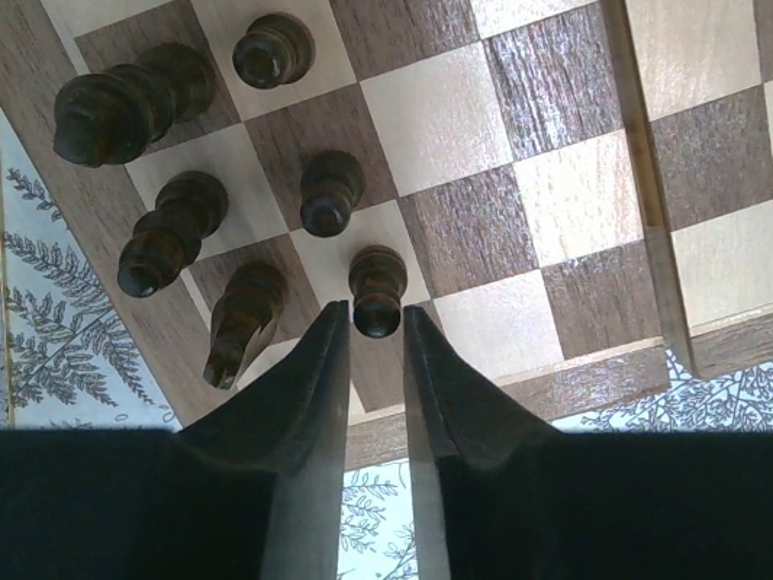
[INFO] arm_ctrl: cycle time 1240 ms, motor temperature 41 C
**Question:** What's the z-distance of the dark pawn seen at (377, 290) from the camera? I need it in inches. Roughly is fine. Return JSON.
**Answer:** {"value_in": 6}

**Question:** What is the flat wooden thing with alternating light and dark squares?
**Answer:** It is a chessboard.

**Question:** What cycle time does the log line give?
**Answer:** 1240 ms

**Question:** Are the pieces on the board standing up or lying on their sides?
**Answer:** They are standing upright.

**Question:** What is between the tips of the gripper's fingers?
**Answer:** The round top of a dark pawn is between the fingertips.

